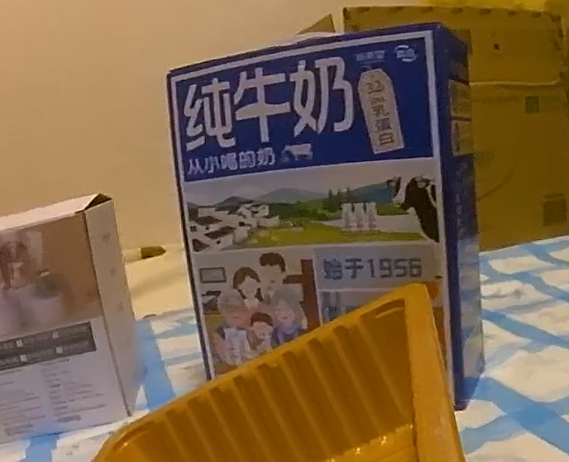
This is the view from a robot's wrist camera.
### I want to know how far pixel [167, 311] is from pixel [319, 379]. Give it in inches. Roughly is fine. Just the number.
24

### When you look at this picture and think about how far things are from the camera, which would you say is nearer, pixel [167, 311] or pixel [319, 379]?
pixel [319, 379]

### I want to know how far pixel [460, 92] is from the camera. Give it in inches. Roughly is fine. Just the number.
17

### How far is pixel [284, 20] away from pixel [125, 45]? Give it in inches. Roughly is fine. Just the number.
14

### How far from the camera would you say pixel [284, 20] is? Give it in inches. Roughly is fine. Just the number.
54

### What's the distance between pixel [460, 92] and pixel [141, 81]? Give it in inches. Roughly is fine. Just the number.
39

